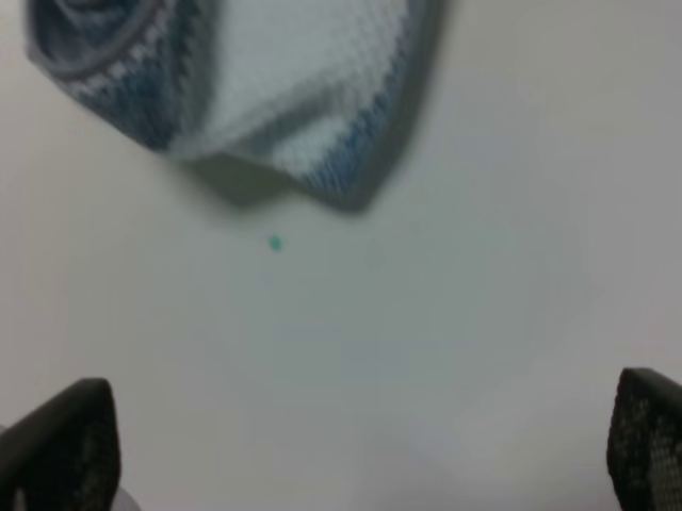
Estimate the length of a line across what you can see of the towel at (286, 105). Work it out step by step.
Real size: about 16.8 cm
Opposite edges: (82, 105), (418, 105)
Size in pixels = 418 - 82 = 336 px
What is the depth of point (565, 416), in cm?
37.4
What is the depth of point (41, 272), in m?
0.34
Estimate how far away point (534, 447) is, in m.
0.37
